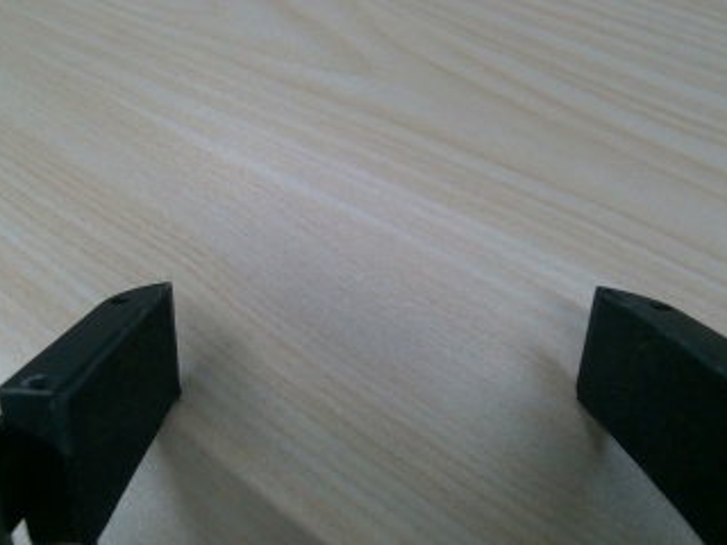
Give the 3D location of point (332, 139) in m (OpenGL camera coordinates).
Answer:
(-0.009, 0.037, -0.135)

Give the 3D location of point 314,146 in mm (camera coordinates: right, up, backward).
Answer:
(-13, 34, -134)

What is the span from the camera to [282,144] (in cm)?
13.3

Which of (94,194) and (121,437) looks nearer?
(121,437)

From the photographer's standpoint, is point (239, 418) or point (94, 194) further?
point (94, 194)

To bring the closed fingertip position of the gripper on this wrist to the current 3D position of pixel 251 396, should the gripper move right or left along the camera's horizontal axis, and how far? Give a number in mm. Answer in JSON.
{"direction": "left", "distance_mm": 24}

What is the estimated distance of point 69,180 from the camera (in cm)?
12.1

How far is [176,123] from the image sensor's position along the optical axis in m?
0.134

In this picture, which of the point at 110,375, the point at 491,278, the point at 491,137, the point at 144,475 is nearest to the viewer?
the point at 110,375

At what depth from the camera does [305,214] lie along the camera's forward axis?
12.3 centimetres

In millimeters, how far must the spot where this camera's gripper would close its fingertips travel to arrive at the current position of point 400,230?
21

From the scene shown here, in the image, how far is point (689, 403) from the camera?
0.220ft

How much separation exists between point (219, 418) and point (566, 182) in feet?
0.340

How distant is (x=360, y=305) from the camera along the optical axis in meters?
0.111

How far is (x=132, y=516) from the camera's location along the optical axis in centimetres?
8.6

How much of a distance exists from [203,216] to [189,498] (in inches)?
2.52

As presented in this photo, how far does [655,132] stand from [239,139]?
116mm

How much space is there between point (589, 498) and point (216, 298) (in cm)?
8.6

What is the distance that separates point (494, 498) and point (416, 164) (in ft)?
0.268

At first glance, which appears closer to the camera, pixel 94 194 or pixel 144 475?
pixel 144 475

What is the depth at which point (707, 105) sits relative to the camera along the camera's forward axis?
150 millimetres

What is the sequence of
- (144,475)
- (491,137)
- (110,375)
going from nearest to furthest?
(110,375), (144,475), (491,137)

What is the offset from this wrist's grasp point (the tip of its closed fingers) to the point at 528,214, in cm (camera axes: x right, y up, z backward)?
(4.0, 2.1, -1.4)

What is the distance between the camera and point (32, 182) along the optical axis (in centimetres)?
12.0

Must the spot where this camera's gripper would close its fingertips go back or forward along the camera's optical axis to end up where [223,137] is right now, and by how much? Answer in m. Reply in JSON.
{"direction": "forward", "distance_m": 0.020}

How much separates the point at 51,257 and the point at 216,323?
4.3 cm

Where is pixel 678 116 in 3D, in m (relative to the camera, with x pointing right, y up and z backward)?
(0.089, 0.044, -0.147)
